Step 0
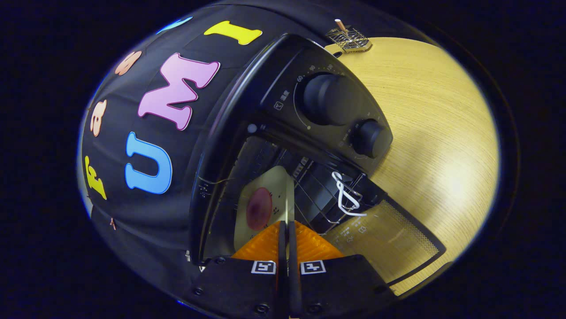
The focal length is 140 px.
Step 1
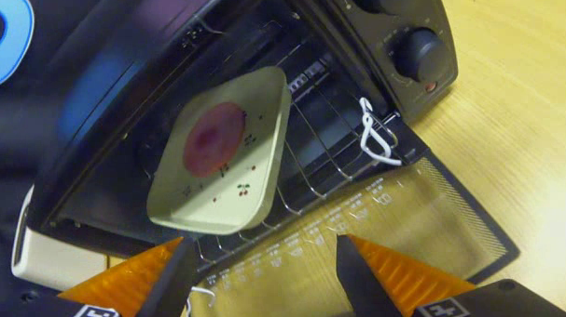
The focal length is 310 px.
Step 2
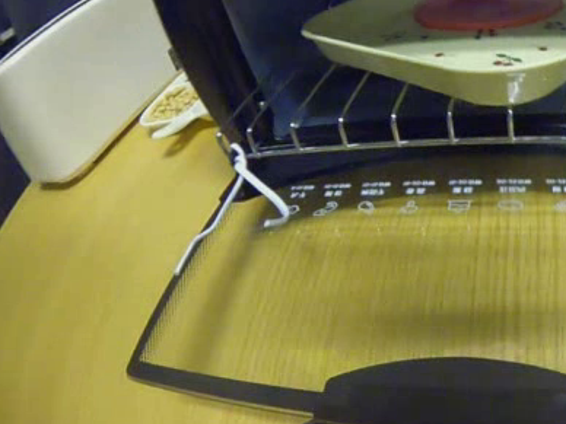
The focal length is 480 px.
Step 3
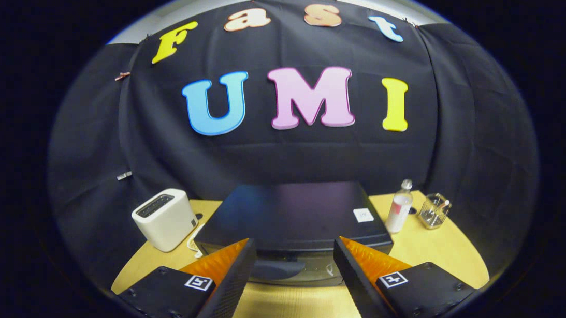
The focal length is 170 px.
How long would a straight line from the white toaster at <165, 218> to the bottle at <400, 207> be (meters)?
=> 0.666
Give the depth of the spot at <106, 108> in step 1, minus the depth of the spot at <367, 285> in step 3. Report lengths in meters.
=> 0.074
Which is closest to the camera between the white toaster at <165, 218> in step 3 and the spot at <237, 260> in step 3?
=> spot at <237, 260> in step 3
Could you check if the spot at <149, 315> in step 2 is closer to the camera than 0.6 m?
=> Yep
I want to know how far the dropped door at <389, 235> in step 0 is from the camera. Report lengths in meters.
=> 0.132
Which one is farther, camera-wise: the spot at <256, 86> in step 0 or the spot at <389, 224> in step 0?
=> spot at <389, 224> in step 0
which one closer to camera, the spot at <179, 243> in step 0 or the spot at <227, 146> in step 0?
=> spot at <227, 146> in step 0
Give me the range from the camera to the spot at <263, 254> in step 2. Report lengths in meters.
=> 0.252
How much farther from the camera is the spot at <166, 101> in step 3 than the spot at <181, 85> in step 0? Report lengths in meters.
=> 0.323
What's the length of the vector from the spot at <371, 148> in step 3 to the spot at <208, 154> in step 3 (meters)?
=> 0.796
